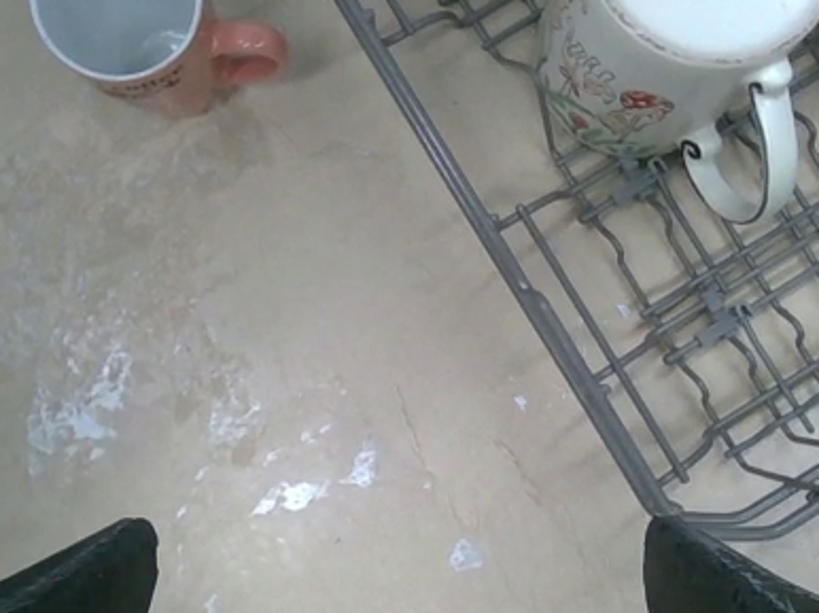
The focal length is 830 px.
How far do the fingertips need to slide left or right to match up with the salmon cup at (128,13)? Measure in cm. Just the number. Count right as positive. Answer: -13.9
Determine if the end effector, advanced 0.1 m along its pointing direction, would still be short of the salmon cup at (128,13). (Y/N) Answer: Y
